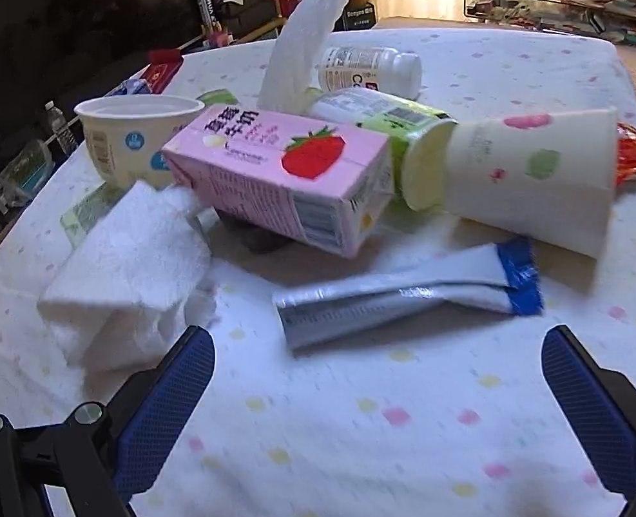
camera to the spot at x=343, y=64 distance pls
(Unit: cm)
30.2 cm
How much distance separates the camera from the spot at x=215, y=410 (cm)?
17.1 cm
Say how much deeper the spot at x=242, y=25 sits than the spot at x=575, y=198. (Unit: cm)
163.0 cm
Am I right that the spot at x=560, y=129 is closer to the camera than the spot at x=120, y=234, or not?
yes
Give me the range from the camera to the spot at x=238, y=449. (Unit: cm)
15.6 cm
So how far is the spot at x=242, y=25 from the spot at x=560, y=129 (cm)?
205.0 cm
